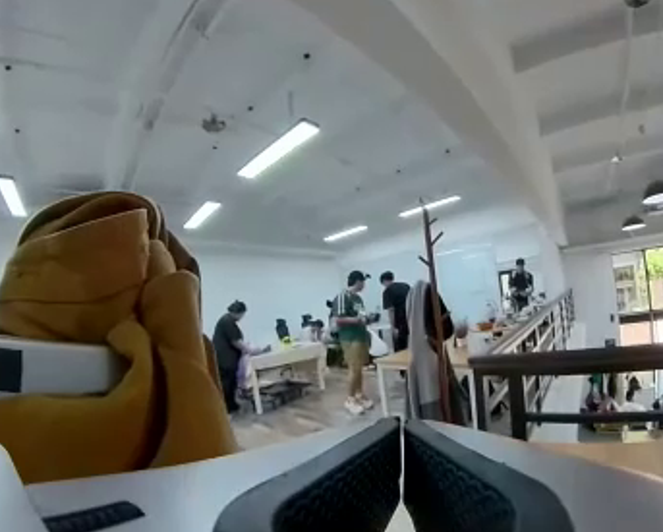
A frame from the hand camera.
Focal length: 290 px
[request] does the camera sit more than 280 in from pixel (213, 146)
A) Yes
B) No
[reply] B
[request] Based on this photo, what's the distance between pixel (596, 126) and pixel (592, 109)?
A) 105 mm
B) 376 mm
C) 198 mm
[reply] B
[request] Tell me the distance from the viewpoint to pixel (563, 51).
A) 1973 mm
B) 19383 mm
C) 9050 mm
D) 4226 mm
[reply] A
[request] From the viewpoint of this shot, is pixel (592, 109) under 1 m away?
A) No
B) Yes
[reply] A
